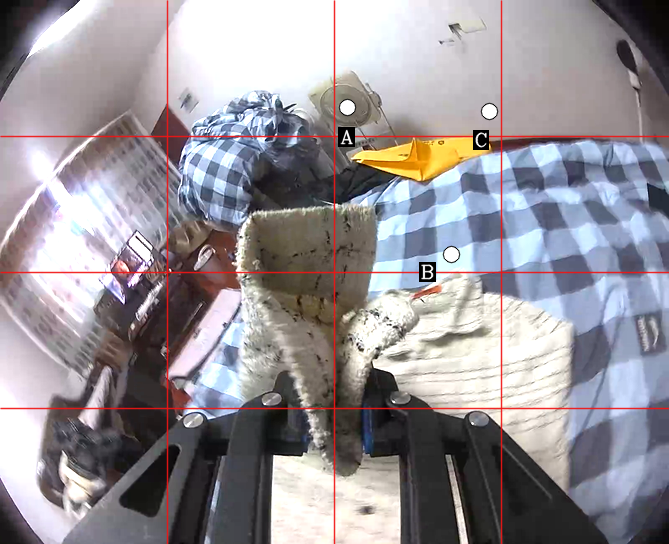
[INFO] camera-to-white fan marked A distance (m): 1.42
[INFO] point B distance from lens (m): 0.50
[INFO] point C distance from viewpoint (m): 1.22
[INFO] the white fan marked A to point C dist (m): 1.00
